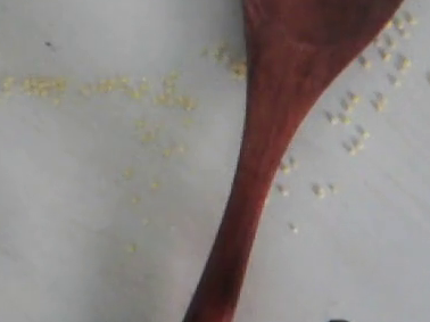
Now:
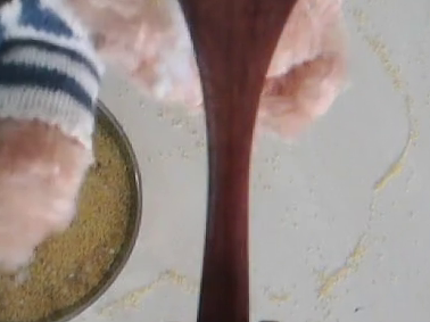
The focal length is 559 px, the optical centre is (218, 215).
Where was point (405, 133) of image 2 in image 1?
out of view
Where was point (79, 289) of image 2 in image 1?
out of view
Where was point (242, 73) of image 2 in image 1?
moved
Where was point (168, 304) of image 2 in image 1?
out of view
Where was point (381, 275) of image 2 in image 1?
out of view
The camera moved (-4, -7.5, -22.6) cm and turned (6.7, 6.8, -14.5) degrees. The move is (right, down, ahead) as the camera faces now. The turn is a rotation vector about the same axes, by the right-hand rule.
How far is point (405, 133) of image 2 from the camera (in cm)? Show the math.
Same point in image 1: out of view, so can't triangulate
Estimated depth ≈ 37.8 cm
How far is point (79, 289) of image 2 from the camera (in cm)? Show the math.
Same point in image 1: out of view, so can't triangulate
Estimated depth ≈ 30.1 cm
